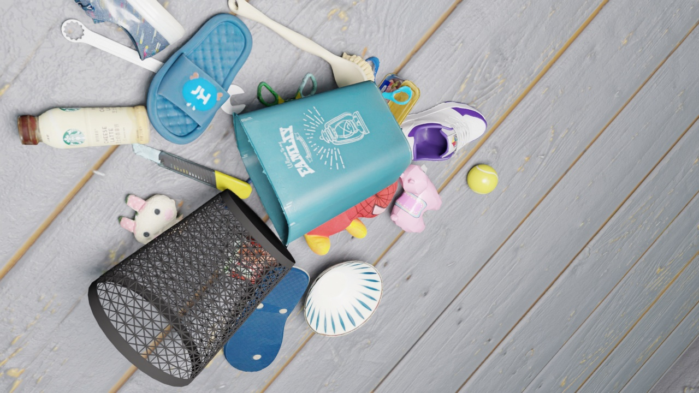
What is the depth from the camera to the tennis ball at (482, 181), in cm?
109.7
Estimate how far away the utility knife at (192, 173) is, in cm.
81.5
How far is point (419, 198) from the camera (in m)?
0.971
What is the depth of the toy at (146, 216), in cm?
81.3
